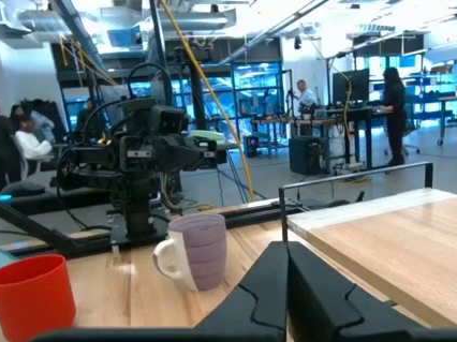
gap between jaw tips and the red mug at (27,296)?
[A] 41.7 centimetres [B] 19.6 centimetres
[A] 41.7 centimetres
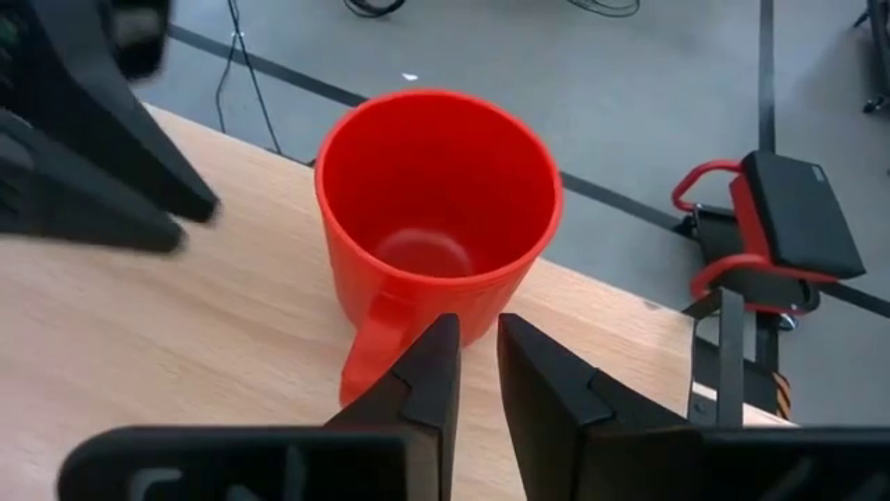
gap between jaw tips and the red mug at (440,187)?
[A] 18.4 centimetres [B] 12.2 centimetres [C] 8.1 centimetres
[B] 12.2 centimetres
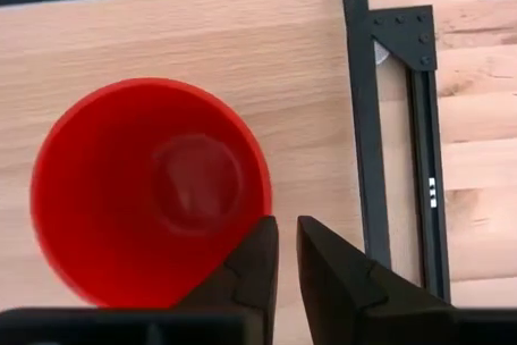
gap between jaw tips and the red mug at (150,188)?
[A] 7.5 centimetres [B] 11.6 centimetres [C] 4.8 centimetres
[B] 11.6 centimetres
